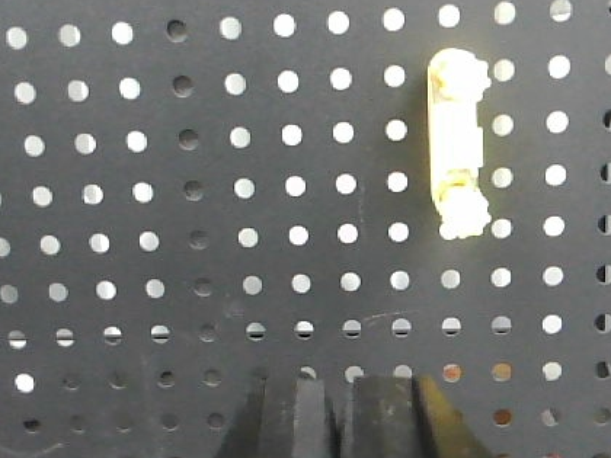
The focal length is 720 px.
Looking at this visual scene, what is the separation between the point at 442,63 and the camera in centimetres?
20.3

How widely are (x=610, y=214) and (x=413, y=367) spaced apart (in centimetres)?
7.8

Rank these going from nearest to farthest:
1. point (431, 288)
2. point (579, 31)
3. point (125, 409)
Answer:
point (579, 31), point (431, 288), point (125, 409)

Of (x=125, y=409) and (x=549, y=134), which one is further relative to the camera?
(x=125, y=409)

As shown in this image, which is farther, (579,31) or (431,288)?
(431,288)

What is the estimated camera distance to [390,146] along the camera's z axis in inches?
8.65

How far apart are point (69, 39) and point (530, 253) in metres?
0.15

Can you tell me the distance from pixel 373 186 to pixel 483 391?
0.08 meters

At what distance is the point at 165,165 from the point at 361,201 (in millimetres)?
62

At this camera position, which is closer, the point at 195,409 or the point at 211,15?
the point at 211,15

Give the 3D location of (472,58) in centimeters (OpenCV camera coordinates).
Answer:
(4.7, -4.8, 20.2)

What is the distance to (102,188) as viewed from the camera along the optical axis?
9.07 inches

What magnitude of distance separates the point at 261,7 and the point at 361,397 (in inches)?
5.64

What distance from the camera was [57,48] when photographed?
222 mm

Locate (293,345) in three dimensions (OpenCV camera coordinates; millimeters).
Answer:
(-4, 38, 237)

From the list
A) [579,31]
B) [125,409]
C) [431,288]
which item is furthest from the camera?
[125,409]

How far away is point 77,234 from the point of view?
0.23 metres

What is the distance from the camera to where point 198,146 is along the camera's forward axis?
225 mm

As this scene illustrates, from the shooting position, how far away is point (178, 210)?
9.05 inches

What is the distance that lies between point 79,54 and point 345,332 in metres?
0.12

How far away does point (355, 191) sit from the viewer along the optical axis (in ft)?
0.73

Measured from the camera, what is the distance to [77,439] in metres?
0.25

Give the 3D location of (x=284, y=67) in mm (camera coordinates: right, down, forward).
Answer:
(-6, -49, 218)
